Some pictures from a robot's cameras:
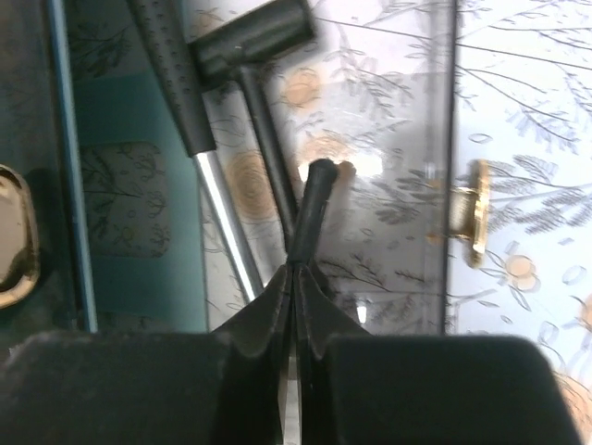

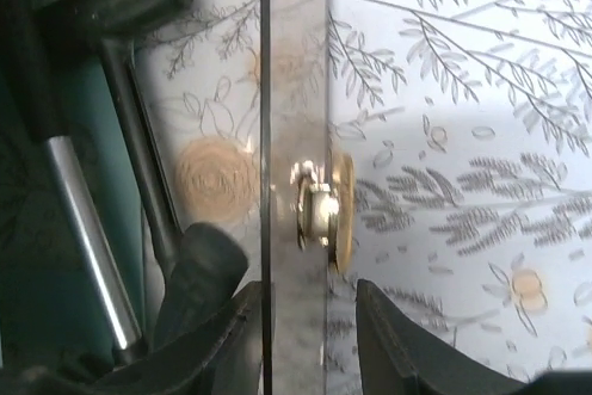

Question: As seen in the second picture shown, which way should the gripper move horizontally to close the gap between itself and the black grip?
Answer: left

